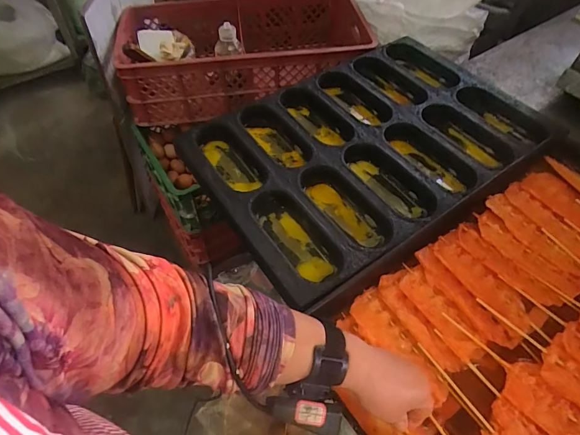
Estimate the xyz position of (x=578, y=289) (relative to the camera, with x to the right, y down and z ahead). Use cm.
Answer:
(40.6, 10.2, 56.3)

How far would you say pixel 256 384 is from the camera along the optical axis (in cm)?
33.7

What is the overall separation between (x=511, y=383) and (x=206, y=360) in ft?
1.266

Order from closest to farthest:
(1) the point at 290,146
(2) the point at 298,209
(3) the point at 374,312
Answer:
(3) the point at 374,312
(2) the point at 298,209
(1) the point at 290,146

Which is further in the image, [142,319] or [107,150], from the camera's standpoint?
[107,150]

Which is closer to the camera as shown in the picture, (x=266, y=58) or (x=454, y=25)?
(x=266, y=58)

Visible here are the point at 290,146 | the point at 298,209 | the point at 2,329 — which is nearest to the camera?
the point at 2,329

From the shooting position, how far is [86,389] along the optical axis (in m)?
0.225

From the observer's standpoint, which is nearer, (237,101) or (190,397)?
(237,101)

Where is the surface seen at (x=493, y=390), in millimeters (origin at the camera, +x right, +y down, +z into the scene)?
(250, 214, 488)

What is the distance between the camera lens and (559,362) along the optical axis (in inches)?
19.62

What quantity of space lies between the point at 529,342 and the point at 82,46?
6.391 feet

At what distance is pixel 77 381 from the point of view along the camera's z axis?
0.212 metres

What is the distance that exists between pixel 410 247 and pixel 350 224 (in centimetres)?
10.6

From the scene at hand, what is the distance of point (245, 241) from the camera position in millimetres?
584

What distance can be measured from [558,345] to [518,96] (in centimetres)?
62.3

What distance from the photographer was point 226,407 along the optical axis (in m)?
0.895

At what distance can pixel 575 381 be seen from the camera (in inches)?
19.17

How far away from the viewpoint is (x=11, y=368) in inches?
6.35

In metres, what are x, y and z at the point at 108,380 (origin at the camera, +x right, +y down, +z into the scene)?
(-0.115, 0.103, 0.236)

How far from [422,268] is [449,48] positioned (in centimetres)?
76.9

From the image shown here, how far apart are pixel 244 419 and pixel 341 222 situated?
56.8cm

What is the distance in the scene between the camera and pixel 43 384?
18.7 centimetres
